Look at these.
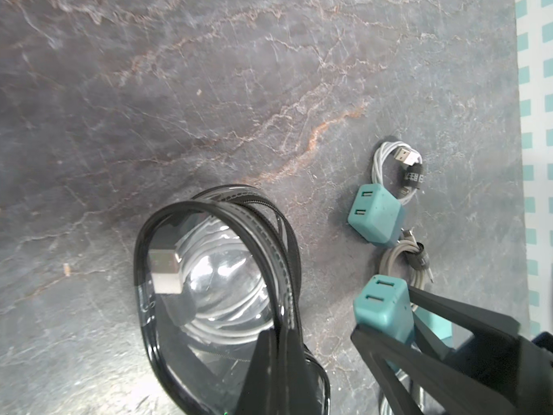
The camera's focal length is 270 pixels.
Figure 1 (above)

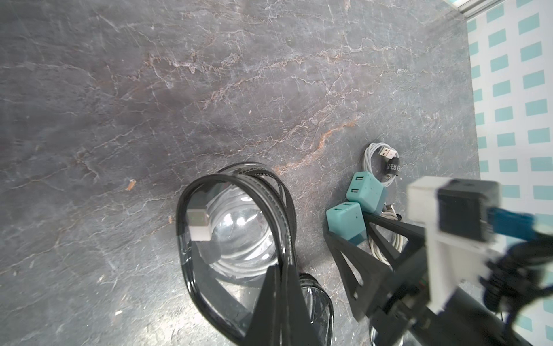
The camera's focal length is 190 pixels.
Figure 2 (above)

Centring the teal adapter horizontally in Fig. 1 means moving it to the left.
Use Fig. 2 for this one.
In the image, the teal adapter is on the right.
